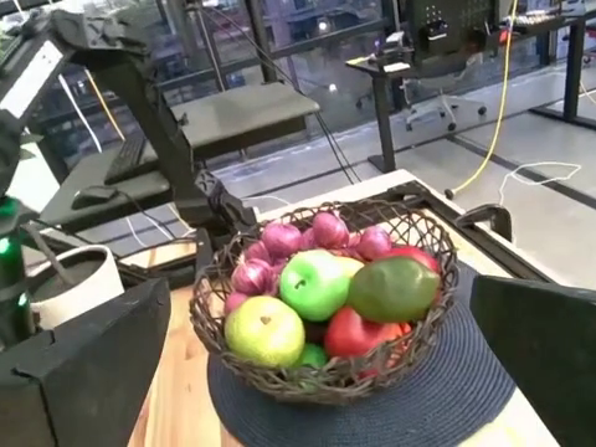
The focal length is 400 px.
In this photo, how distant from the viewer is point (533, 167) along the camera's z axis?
99.15 inches

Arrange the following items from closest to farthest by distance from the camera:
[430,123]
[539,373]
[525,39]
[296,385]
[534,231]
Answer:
1. [539,373]
2. [296,385]
3. [534,231]
4. [525,39]
5. [430,123]

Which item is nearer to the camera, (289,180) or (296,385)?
(296,385)

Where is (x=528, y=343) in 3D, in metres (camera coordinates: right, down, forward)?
(0.050, 0.026, 0.089)

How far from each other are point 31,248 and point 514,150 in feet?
9.580

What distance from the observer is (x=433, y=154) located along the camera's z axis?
303.1 cm

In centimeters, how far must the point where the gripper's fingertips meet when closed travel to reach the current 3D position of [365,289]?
26.8

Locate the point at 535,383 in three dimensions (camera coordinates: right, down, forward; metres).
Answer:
(0.051, 0.034, 0.087)

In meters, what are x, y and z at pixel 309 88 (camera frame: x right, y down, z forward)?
(0.104, -1.212, 3.617)

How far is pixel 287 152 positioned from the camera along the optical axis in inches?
147.79

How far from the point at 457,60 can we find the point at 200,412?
2353 millimetres

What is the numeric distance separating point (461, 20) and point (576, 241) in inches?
49.62

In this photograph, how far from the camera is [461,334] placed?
1.506ft

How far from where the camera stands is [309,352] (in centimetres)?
41.1

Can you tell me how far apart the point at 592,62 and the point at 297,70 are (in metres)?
2.779

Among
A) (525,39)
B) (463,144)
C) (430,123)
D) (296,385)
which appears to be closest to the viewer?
(296,385)

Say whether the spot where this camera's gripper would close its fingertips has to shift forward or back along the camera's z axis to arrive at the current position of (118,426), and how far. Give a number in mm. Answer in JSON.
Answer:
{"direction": "back", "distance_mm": 32}

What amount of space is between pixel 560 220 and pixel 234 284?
2047 millimetres

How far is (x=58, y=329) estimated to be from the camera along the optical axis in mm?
72

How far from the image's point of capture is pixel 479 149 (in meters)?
2.906

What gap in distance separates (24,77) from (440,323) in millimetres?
434

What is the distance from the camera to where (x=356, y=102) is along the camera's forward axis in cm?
374.7

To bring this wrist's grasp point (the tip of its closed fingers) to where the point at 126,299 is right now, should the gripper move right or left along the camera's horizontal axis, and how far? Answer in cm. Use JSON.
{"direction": "left", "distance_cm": 4.5}

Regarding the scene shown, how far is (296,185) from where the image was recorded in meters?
3.105

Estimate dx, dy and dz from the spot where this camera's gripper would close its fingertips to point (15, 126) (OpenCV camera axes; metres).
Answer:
(-0.238, -0.098, 0.208)

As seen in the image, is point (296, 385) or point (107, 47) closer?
point (296, 385)

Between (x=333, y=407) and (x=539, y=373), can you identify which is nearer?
(x=539, y=373)
